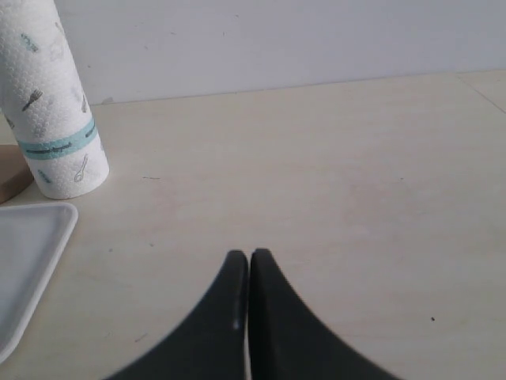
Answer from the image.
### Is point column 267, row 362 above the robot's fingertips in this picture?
no

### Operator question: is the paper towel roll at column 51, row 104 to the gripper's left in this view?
yes

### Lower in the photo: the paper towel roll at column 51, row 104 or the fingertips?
the fingertips

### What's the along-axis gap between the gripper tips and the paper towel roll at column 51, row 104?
29.4 centimeters

